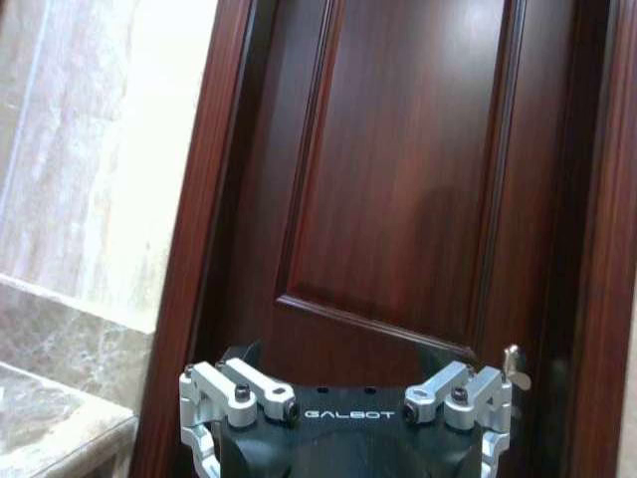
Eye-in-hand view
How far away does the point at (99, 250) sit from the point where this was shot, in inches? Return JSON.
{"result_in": 25.5}
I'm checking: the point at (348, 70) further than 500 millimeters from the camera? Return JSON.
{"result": true}
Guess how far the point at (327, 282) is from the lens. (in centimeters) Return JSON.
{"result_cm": 71.0}
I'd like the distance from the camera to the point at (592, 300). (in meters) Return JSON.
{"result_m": 0.559}
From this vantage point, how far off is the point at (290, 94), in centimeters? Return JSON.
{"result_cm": 75.0}
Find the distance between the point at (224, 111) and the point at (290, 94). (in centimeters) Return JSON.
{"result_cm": 17.5}
